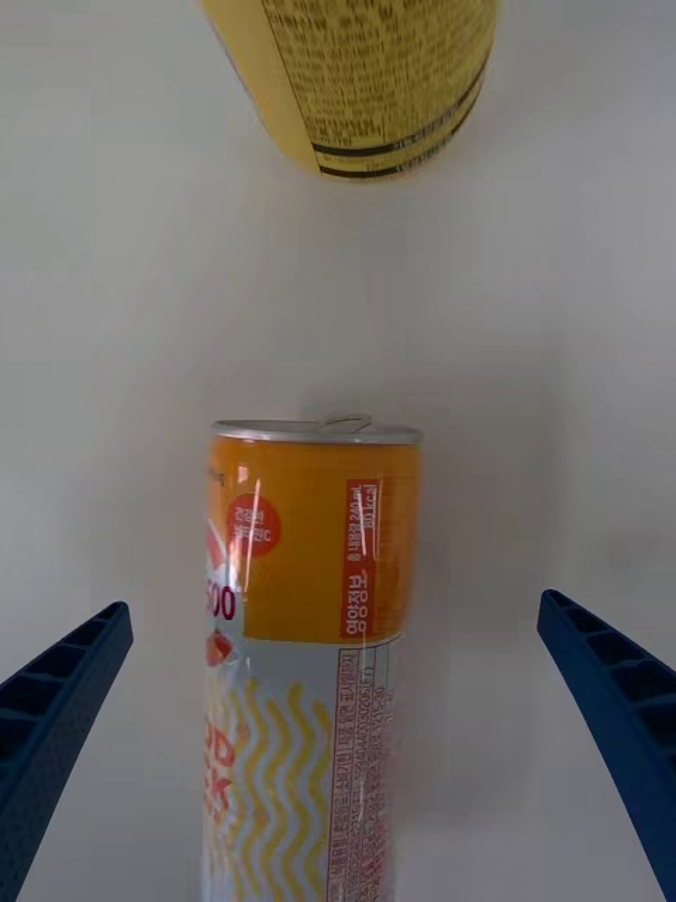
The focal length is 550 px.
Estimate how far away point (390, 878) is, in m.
0.137
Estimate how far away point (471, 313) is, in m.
0.157
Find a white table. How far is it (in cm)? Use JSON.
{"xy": [564, 351], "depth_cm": 15.5}
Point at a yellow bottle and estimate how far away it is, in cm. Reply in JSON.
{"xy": [369, 86], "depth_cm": 10.5}
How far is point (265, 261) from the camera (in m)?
0.162
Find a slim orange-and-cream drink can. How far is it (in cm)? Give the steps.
Pixel: (311, 620)
Edge pixels: (206, 659), (394, 662)
Span in the image = sqrt((394 - 206)^2 + (662 - 659)^2) = 188 px
Physical span: about 4.4 cm
Depth = focal length * physical span / span in the image = 550 * 4.4 / 188 = 12.9 cm
